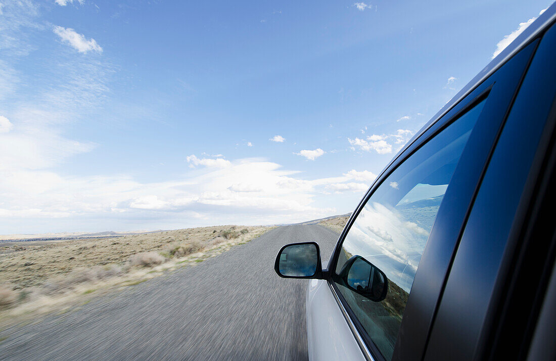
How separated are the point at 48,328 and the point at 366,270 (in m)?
4.69

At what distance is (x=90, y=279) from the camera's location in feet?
22.4

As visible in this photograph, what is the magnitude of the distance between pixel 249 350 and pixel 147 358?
3.50ft

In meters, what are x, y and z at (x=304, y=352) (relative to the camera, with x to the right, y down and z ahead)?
(0.26, 1.71, 2.59)

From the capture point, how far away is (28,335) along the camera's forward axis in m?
3.49

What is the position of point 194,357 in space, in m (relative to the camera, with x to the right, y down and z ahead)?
(-0.85, 1.80, 2.64)

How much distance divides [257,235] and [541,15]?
21208 millimetres

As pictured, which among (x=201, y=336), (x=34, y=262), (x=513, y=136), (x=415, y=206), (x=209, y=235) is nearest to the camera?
(x=513, y=136)

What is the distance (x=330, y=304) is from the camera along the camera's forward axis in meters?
1.64

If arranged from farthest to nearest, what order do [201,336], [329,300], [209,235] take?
[209,235]
[201,336]
[329,300]

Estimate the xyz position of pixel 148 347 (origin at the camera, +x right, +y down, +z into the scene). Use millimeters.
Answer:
(-1467, 1885, 2936)

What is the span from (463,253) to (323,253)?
28.3 feet

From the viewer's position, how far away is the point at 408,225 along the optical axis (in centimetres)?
105

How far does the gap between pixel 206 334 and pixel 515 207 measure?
11.4ft

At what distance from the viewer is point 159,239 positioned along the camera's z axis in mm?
24391

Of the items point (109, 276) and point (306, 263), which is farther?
point (109, 276)

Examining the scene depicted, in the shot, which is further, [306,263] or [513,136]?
[306,263]

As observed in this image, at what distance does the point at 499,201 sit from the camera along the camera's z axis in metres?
0.54

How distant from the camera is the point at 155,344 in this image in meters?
3.00

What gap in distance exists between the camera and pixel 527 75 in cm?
57

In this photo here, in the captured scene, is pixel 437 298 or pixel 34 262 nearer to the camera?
pixel 437 298

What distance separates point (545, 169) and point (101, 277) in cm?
907

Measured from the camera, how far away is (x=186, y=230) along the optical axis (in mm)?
40781
